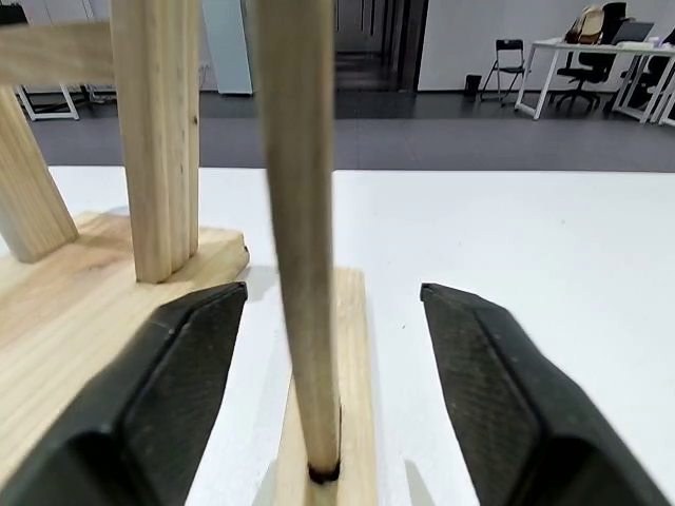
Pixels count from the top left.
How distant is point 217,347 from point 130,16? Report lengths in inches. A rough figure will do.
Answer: 5
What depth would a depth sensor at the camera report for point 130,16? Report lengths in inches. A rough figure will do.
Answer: 5
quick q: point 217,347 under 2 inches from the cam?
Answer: no
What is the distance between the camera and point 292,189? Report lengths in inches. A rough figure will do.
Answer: 2
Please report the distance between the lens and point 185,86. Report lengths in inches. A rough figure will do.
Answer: 6
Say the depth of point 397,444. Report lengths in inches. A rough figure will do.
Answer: 5
